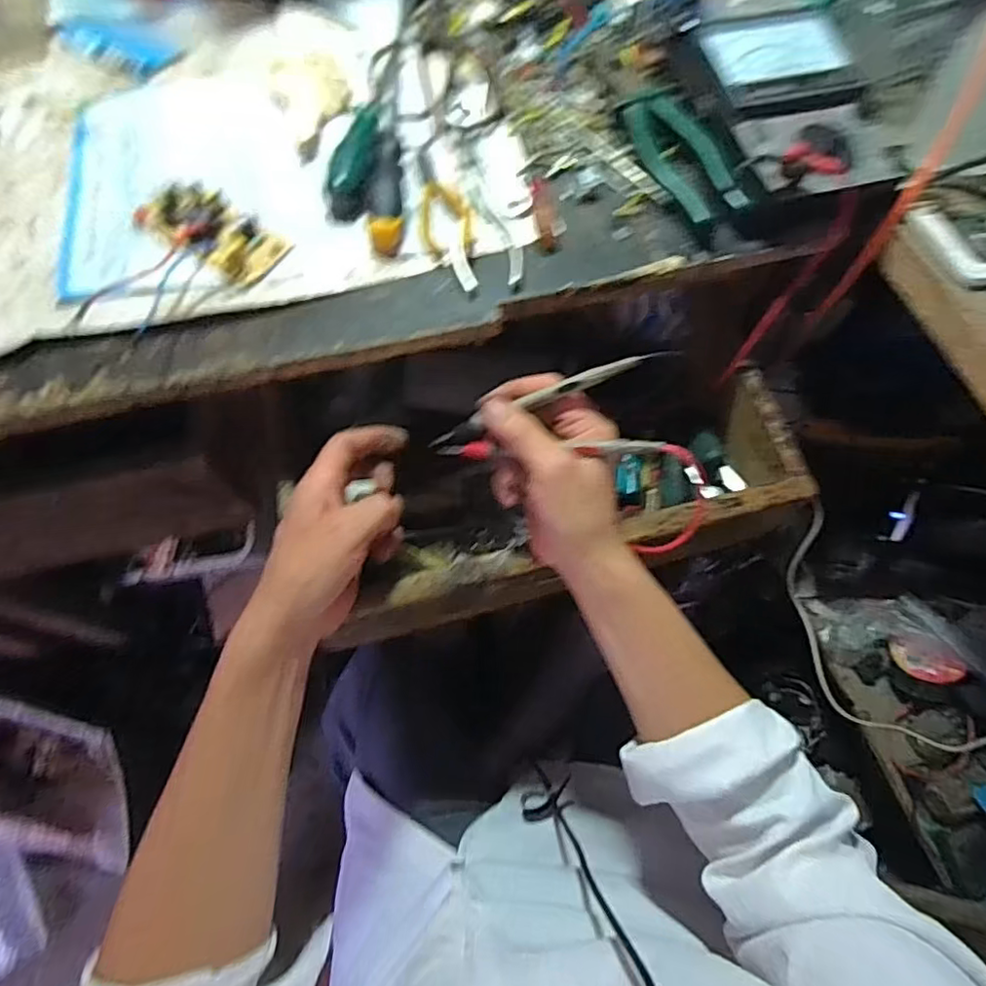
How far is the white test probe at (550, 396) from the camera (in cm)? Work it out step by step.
Opposite edges: (432, 446), (657, 352)
True size parallel to the image plane ≈ 15.8 cm
Size in pixels = √((657 − 432)² + (446 − 352)²) = 244 px
Focal length ≈ 600 px
Depth = focal length × true size ÷ size in pixels = 600 × 15.8 ÷ 244 = 38.9 cm
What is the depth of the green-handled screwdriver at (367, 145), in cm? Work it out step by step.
Opposite edges: (389, 45), (392, 215)
True size parallel to the image plane ≈ 12.8 cm
Size in pixels = √((392 − 389)² + (215 − 45)²) = 170 px
Depth = focal length × true size ÷ size in pixels = 600 × 12.8 ÷ 170 = 45.2 cm
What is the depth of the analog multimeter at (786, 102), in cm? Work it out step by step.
Opposite edges: (725, 0), (822, 218)
True size parallel to the image plane ≈ 17.8 cm
Size in pixels = √((822 − 725)² + (218 − 0)²) = 239 px
Depth = focal length × true size ÷ size in pixels = 600 × 17.8 ÷ 239 = 44.7 cm
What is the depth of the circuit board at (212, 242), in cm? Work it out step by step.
Opposite edges: (156, 194), (267, 276)
True size parallel to the image plane ≈ 9.8 cm
Size in pixels = √((267 − 156)² + (276 − 194)²) = 138 px
Depth = focal length × true size ÷ size in pixels = 600 × 9.8 ÷ 138 = 42.6 cm
